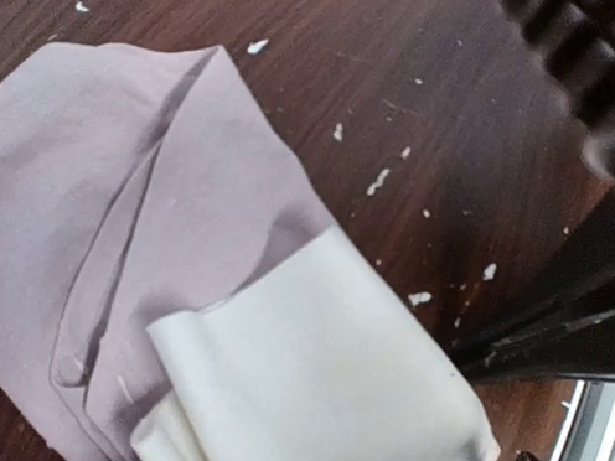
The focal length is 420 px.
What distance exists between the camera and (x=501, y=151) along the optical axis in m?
0.16

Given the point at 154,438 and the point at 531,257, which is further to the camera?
the point at 531,257

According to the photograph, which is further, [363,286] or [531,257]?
[531,257]

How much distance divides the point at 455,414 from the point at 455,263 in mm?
59

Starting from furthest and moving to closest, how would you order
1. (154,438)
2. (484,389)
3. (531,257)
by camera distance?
(531,257)
(484,389)
(154,438)

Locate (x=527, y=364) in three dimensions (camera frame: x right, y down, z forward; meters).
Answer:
(0.058, 0.035, 0.095)

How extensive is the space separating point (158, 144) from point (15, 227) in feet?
0.15

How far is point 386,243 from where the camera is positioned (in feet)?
0.43

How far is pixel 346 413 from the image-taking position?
0.09 meters

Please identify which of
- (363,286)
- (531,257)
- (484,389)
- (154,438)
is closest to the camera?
(154,438)

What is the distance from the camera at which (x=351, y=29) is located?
153 millimetres

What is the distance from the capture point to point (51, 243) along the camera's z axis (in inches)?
3.86

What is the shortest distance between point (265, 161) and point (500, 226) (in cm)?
9.3

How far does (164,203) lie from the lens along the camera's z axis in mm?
107

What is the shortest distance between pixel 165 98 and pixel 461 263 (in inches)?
4.39

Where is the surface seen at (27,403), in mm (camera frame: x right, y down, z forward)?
(-75, 43, 86)

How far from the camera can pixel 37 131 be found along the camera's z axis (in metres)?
0.10

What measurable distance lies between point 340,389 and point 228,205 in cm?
5.5

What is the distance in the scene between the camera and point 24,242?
0.313ft

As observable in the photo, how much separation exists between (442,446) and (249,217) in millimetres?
78

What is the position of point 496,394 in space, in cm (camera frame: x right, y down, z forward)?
(6.7, 5.8, 13.0)

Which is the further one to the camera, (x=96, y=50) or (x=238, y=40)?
(x=238, y=40)

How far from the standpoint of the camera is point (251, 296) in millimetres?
99
